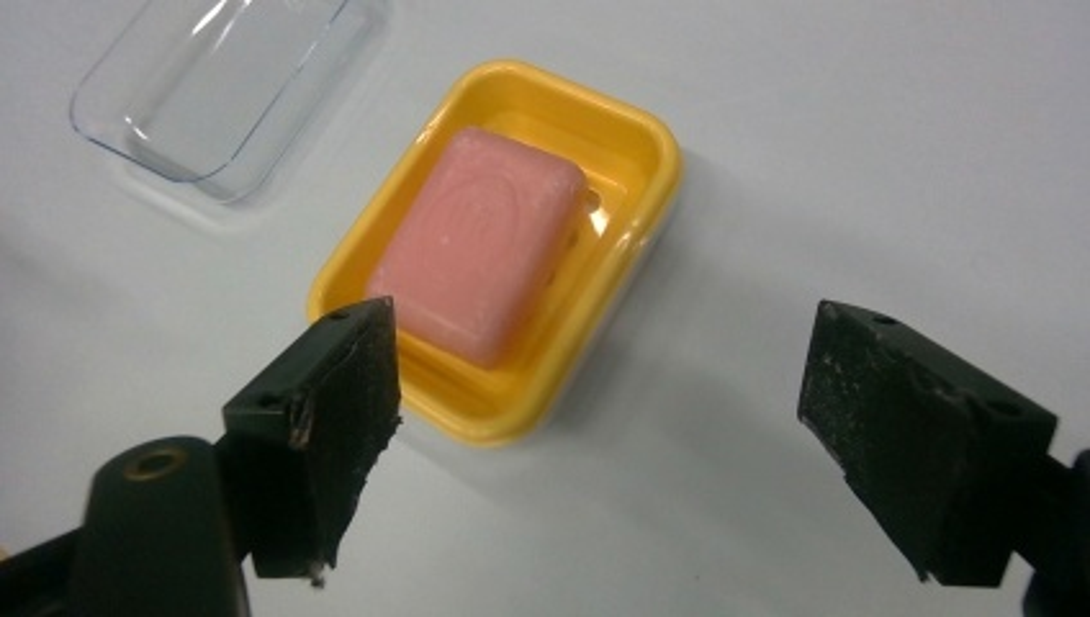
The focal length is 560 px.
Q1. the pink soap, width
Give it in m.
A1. ~0.053 m

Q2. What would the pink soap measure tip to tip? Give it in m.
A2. ~0.076 m

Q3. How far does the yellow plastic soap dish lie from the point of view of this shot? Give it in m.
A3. ~0.186 m

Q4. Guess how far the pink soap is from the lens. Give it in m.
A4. ~0.183 m

